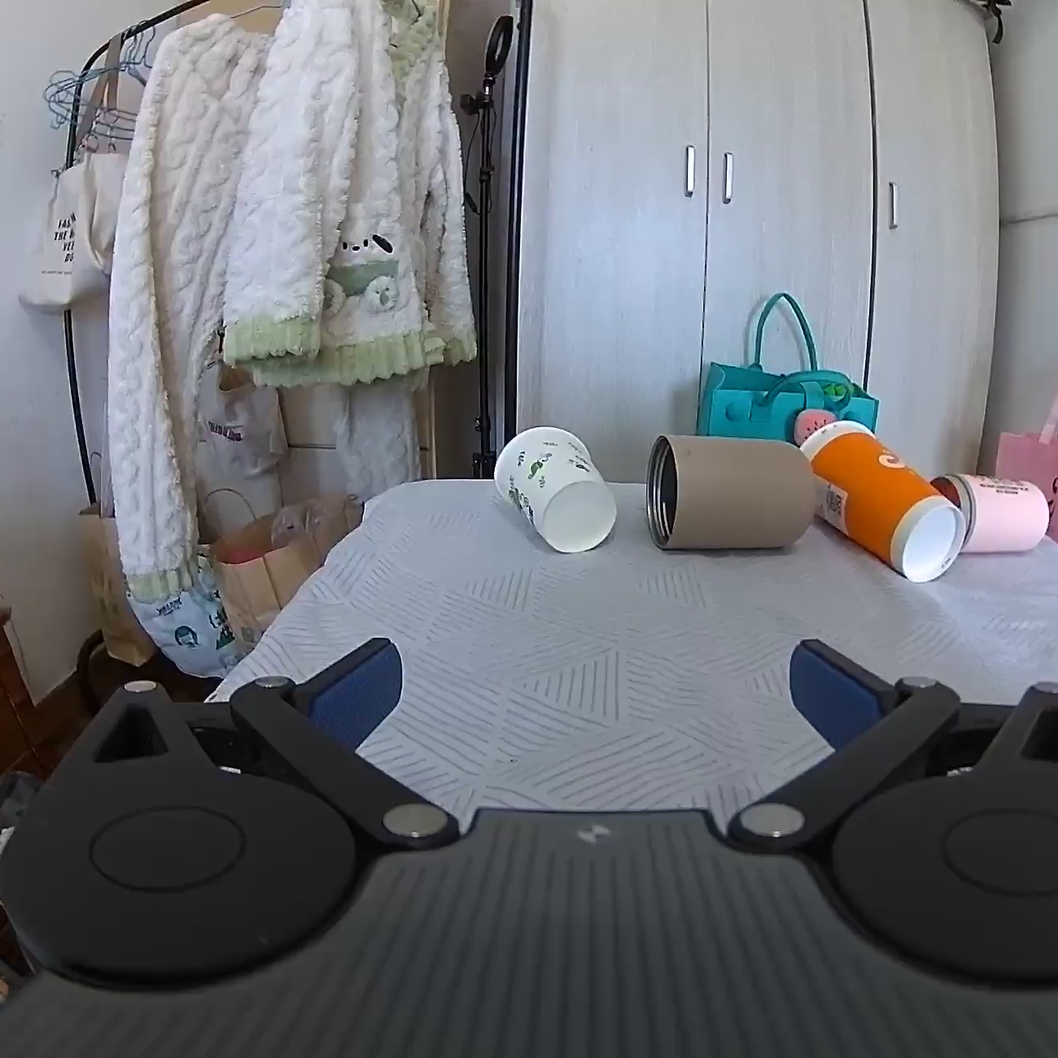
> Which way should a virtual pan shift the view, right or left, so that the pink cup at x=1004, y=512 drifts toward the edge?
left
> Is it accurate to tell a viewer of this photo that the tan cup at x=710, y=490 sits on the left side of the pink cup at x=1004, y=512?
yes
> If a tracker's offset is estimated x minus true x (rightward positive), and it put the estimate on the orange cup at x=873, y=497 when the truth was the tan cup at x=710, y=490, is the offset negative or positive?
positive
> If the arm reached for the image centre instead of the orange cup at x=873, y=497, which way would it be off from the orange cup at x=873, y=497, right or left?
left
